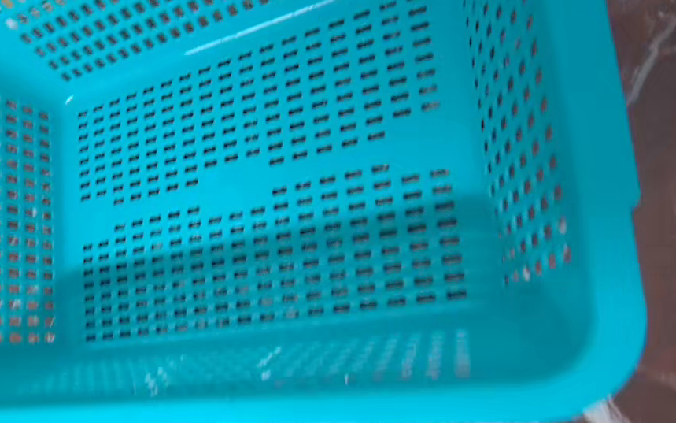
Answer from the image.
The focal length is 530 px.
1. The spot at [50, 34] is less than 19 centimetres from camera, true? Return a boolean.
false
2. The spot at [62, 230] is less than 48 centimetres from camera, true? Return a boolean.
true
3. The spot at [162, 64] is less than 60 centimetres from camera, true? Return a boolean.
true
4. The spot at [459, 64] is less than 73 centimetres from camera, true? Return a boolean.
true
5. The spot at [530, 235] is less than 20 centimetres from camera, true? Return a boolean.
false
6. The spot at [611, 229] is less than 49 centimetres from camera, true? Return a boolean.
true
